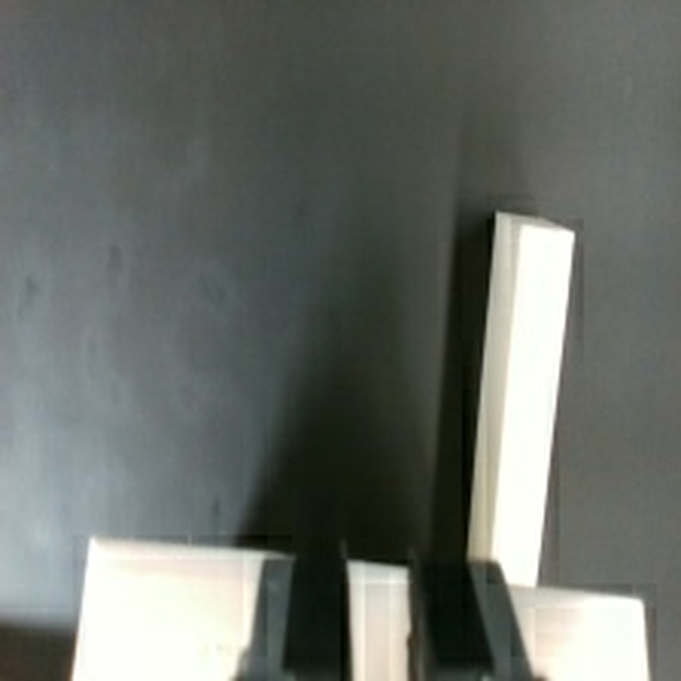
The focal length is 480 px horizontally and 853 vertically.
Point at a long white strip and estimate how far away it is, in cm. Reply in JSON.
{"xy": [533, 259], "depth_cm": 18.5}
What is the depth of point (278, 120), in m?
0.205
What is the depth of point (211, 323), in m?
0.216
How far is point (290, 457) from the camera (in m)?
0.225
